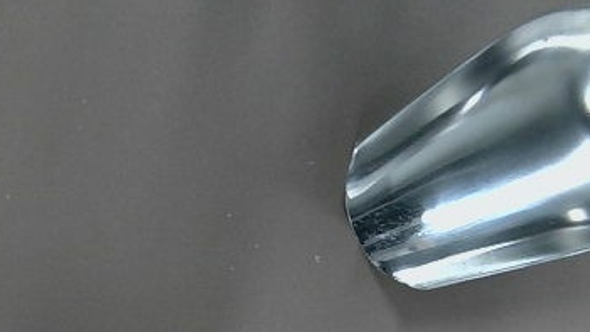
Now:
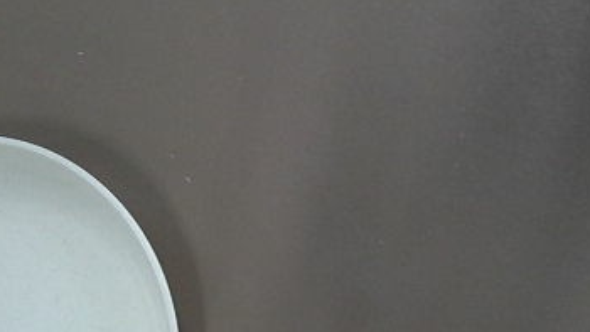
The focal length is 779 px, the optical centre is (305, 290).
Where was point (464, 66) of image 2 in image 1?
[88, 38]
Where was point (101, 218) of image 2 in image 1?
out of view
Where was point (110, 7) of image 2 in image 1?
out of view
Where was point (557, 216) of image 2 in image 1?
[166, 176]
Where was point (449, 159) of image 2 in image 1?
[73, 120]
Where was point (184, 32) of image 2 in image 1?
out of view
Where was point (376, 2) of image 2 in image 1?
out of view
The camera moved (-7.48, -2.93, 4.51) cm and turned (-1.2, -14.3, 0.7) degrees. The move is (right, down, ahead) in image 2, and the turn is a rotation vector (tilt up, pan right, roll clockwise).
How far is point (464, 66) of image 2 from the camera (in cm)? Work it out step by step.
In image 1: (88, 38)
Lens distortion: small
Without the rotation = (88, 38) rotated by (1.2, 14.3, -0.7) degrees = (284, 31)
Shift in x = 284 − 464 = -180 px
Pixels from centre = 284 − 305 = -21 px
Depth = (focal length × move right − pixels from centre × move ahead) ÷ shift = (779 × (-7.48) − (-21) × 4.51) ÷ (-180) = (-5826.92 − (-94.71)) ÷ (-180) = -5732.21 ÷ (-180) = 31.8 cm
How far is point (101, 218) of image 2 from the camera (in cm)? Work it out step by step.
In image 1: out of view, so can't triangulate
Estimated depth ≈ 34.9 cm
